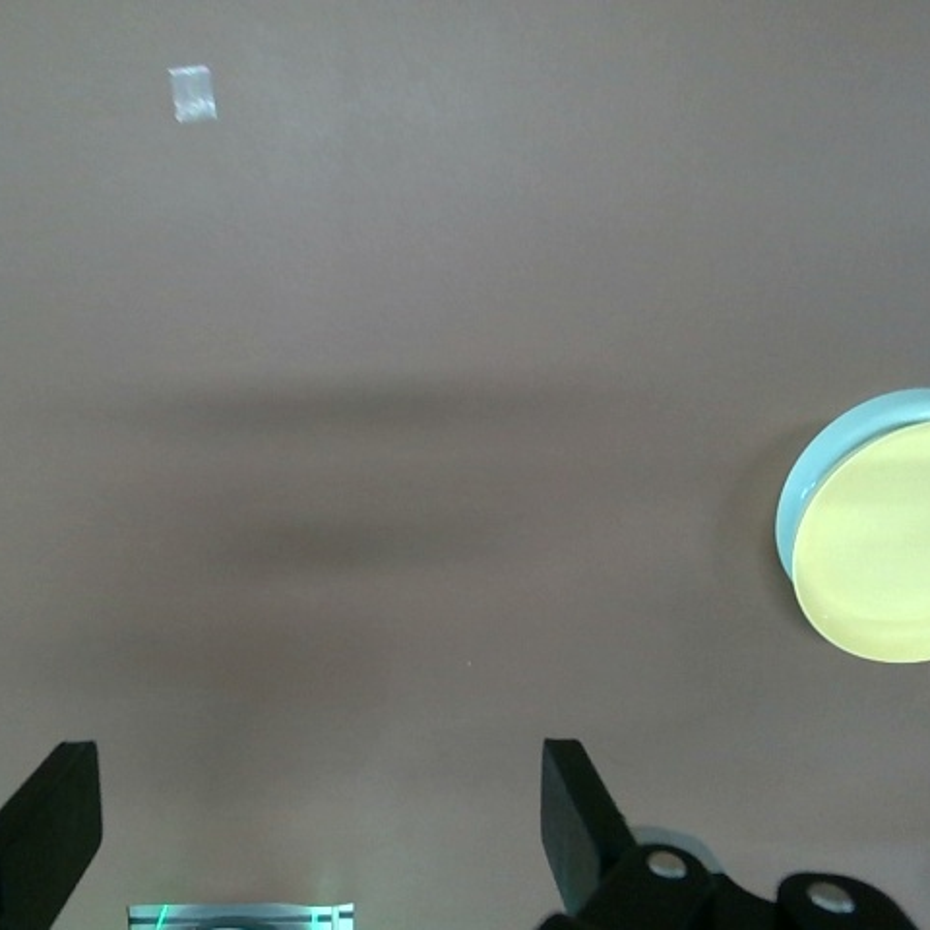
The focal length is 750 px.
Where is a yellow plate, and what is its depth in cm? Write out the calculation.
Position in the image: (890, 531)
Edges: (887, 436), (887, 661)
Size in the image = 661 - 436 = 225 px
True size ≈ 17.2 cm
Depth = focal length · true size / size in the image = 750 · 17.2 / 225 = 57.3 cm
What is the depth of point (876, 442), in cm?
50.8
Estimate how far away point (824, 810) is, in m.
0.650
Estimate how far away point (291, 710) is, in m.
0.600
